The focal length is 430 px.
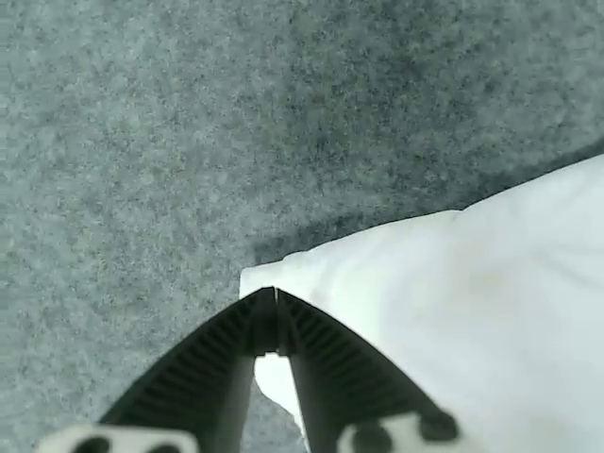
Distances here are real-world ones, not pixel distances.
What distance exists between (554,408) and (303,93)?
16.9 cm

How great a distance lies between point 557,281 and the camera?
17.5 centimetres

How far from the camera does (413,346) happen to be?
0.18 metres

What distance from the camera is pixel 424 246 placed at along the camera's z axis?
0.18 meters

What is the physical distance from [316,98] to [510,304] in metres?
0.12

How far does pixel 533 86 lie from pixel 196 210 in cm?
14.7

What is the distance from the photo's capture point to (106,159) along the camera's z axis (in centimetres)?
19.2

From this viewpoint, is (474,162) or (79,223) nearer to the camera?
(474,162)

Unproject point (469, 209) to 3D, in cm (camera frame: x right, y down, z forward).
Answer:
(7.0, -0.7, 17.5)

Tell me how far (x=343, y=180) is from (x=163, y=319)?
10.4 cm

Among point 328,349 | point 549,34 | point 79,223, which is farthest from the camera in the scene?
point 79,223

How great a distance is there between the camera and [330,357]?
0.325 ft

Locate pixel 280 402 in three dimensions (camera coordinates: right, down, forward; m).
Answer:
(-0.009, 0.079, 0.192)

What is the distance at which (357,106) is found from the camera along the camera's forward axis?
176 millimetres

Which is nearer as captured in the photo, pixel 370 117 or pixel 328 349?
pixel 328 349

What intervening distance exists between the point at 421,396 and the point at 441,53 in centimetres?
13.7

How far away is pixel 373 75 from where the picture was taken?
173 millimetres

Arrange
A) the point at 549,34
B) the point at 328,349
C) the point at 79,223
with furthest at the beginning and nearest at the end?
1. the point at 79,223
2. the point at 549,34
3. the point at 328,349

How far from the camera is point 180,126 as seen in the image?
0.19 metres

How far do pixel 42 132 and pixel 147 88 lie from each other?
5.4 cm

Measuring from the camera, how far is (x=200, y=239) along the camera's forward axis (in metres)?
0.19

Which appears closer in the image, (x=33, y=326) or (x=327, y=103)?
(x=327, y=103)

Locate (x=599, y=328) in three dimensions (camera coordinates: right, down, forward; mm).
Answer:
(122, 41, 174)
